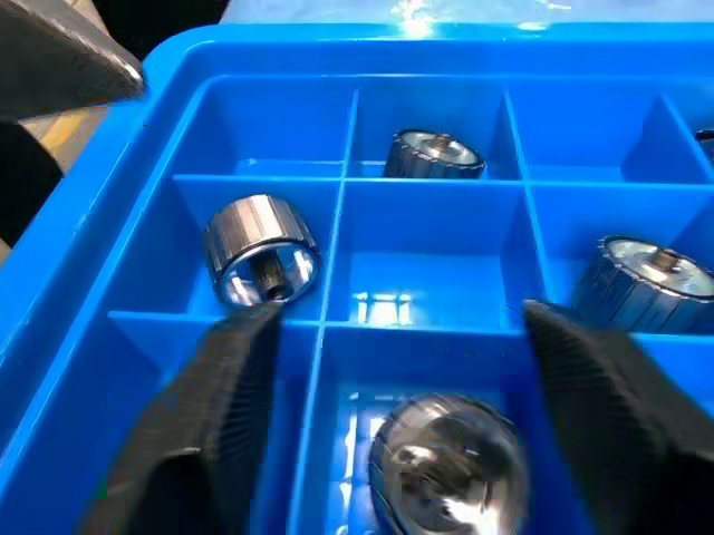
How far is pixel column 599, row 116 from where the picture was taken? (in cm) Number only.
15.7

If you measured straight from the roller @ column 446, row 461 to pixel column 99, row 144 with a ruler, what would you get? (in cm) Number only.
12.5

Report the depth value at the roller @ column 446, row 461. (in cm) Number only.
9.8

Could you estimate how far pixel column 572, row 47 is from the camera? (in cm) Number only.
14.1

